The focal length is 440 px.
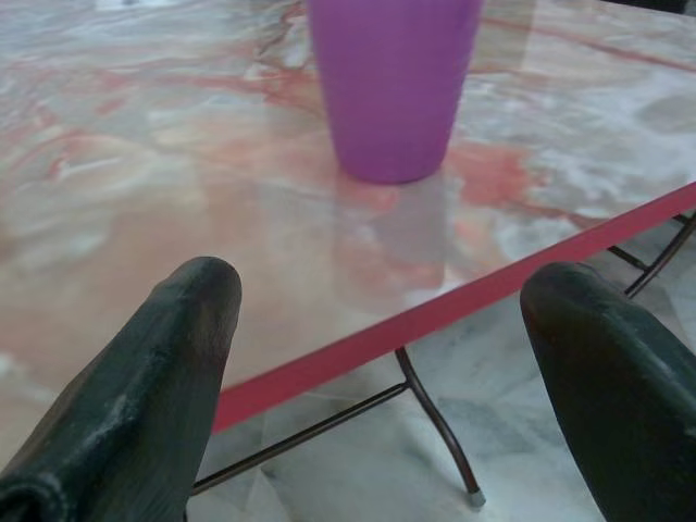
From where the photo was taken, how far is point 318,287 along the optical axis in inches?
6.01

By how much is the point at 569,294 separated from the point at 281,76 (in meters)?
0.286

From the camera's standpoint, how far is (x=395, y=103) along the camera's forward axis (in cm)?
18.9

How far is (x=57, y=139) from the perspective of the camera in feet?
0.837

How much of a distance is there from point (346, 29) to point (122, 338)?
14.8 cm

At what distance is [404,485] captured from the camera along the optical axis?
2.503 ft

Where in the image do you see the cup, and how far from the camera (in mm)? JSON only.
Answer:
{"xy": [394, 76], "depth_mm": 181}

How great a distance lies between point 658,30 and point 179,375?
483 millimetres

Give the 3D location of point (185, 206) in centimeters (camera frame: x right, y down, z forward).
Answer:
(-7.2, -2.3, 19.4)

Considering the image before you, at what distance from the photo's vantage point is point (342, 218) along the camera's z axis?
0.601 feet

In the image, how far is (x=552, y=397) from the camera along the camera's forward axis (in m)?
0.088

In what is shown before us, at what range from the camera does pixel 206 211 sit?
191 mm

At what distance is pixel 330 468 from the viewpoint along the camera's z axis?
0.789 meters

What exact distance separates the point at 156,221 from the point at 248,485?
2.372 feet

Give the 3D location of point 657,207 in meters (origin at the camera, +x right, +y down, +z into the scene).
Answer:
(0.133, -0.022, 0.189)

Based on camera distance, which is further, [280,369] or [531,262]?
[531,262]

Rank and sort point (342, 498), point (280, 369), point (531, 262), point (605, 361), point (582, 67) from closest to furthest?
point (605, 361) → point (280, 369) → point (531, 262) → point (582, 67) → point (342, 498)

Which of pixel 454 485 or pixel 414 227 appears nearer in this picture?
pixel 414 227
